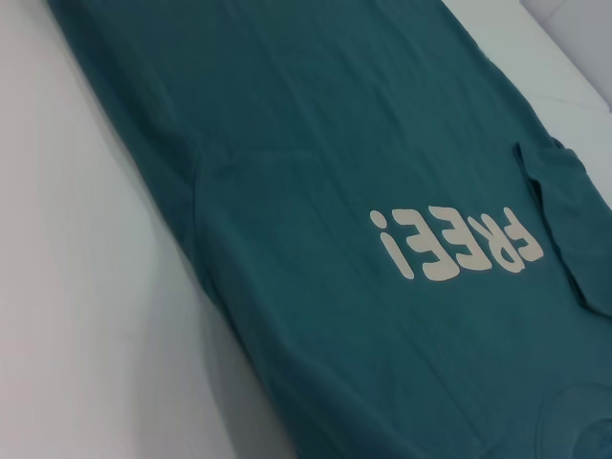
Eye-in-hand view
What depth does the camera see the surface at (90, 309) at?
A. 50 millimetres B. 228 millimetres C. 137 millimetres D. 83 millimetres
B. 228 millimetres
Which has more distance from the camera: the surface at (156, 331) or the surface at (314, 276)?
A. the surface at (156, 331) B. the surface at (314, 276)
B. the surface at (314, 276)
Which one is closer up, the surface at (179, 346) or the surface at (463, 246)?
A. the surface at (463, 246) B. the surface at (179, 346)
B. the surface at (179, 346)
i need the depth for the surface at (113, 400)
A. 99 millimetres B. 308 millimetres C. 211 millimetres D. 145 millimetres
C. 211 millimetres
Guess how far the surface at (497, 197) is from the lens.
A. 473 millimetres B. 843 millimetres
A. 473 millimetres
How far is the surface at (179, 346) located from the surface at (156, 331)?
11 millimetres
